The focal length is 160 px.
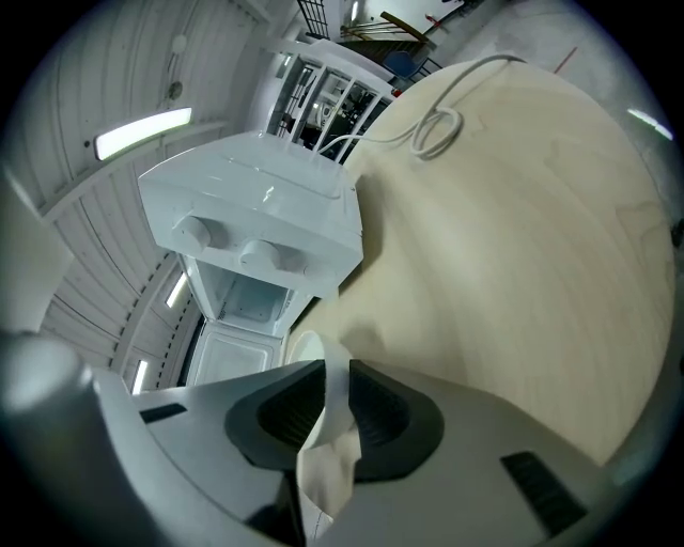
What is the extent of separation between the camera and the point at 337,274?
174mm

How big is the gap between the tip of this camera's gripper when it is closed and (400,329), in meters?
0.057

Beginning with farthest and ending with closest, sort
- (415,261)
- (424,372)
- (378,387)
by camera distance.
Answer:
(415,261) > (424,372) > (378,387)

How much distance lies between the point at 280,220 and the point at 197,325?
4933mm

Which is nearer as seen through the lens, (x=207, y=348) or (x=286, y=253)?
(x=286, y=253)

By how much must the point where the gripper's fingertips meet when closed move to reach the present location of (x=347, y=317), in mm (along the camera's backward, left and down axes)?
(-88, -18, -6)

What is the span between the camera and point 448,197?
10.6 cm

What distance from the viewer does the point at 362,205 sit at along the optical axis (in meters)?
0.261

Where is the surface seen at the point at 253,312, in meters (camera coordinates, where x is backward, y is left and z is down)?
(-0.466, 0.266, 0.104)

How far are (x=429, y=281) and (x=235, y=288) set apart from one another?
549 millimetres

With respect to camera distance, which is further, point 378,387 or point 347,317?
point 347,317

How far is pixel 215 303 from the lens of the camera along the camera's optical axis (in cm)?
35.5

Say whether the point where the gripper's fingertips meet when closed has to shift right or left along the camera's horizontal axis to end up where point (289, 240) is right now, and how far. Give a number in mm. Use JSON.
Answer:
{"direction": "left", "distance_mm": 38}

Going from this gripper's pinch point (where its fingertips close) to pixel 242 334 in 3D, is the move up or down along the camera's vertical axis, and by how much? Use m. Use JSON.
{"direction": "down", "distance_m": 0.109}

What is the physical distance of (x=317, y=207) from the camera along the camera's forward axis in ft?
0.520

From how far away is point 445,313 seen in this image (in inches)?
3.52

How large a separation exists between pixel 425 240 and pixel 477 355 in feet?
0.293

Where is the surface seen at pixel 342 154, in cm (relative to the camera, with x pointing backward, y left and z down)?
(-223.4, -5.4, -202.0)

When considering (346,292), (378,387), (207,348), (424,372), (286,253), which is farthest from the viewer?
(207,348)

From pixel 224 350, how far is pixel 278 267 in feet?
1.328

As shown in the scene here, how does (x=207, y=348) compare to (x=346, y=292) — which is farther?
(x=207, y=348)

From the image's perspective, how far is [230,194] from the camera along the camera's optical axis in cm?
11.0

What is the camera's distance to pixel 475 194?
0.085m

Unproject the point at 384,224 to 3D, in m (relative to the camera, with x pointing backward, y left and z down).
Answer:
(-0.182, -0.053, -0.064)

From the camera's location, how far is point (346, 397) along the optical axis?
0.100 metres

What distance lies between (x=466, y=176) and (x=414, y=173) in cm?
7.4

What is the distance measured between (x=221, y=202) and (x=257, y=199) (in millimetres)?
29
